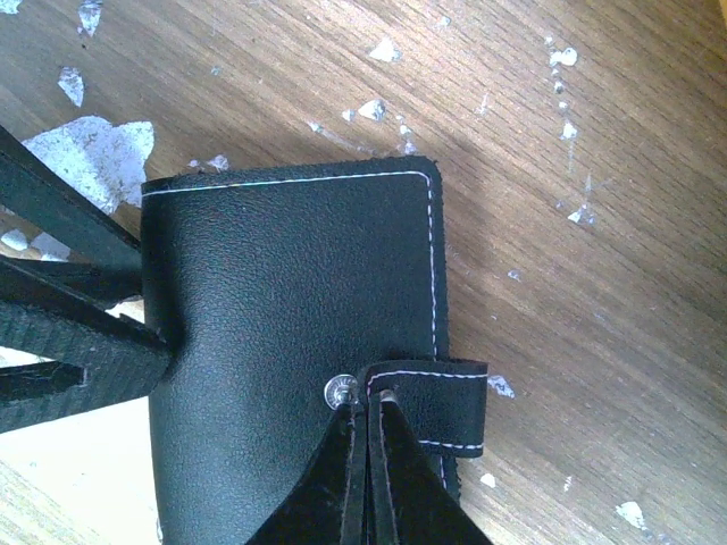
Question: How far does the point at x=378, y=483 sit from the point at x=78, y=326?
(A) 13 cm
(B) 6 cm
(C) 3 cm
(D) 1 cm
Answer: B

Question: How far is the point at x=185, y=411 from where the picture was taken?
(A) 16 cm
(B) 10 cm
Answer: B

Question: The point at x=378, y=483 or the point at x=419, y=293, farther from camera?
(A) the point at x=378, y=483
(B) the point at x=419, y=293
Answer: B

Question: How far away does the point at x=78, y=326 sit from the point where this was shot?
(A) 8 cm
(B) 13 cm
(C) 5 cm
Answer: A

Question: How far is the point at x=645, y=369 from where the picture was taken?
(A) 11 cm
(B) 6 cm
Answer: A

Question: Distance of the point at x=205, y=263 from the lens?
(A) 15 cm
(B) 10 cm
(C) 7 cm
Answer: B

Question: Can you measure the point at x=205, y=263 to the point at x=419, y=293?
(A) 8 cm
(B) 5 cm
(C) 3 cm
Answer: B

